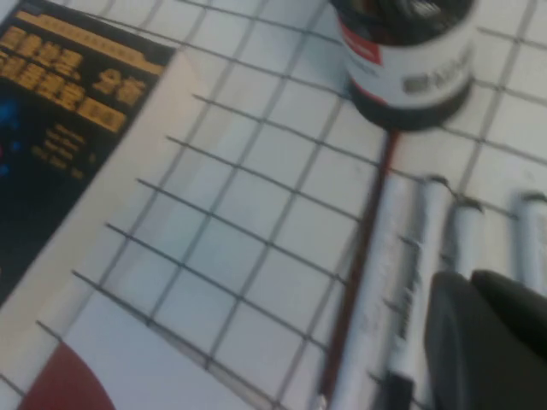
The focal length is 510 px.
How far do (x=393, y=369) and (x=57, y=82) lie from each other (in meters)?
0.32

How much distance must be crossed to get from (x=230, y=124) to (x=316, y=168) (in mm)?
81

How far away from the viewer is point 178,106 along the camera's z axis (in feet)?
1.34

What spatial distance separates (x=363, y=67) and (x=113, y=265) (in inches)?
8.55

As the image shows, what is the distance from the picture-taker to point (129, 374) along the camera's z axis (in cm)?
32.9

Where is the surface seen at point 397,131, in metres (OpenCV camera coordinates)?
(0.089, -0.054, 0.353)

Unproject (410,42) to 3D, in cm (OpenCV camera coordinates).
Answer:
(7.7, -9.1, 27.9)

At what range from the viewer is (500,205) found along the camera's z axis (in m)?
0.32

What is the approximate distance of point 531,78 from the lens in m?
0.34

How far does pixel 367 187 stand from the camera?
13.49 inches

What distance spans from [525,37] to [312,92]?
150 millimetres

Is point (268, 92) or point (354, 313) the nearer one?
point (354, 313)

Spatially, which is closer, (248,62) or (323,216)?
(323,216)

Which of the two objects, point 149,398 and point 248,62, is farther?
point 248,62

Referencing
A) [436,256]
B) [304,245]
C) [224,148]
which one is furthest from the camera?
[224,148]

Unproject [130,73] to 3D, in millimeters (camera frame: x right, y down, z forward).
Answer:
(-103, -104, 392)

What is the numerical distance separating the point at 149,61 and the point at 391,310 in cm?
25.1

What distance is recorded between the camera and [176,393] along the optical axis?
0.32 m

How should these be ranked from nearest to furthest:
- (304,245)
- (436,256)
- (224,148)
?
(436,256), (304,245), (224,148)

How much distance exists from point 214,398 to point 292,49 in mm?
261

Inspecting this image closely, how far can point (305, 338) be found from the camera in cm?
31.1

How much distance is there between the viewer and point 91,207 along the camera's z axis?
1.219 ft

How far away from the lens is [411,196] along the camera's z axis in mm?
331
